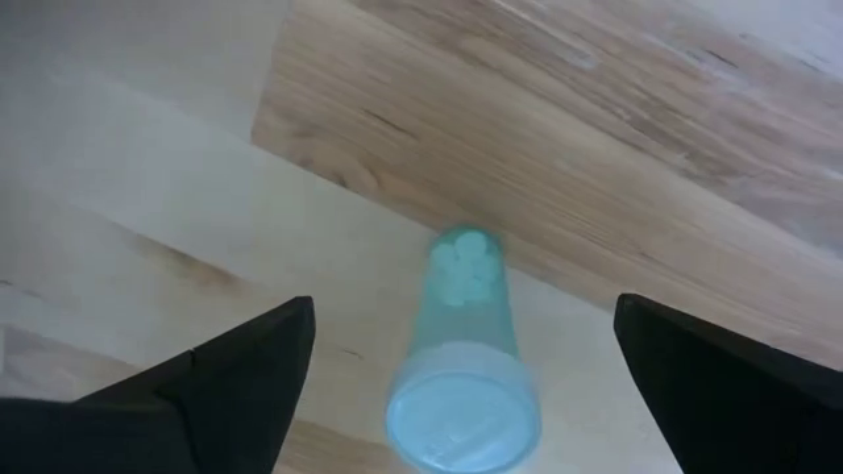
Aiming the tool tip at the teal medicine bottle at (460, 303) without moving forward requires 0.2 cm left and 1.0 cm up.
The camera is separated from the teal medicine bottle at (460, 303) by 9.4 cm.
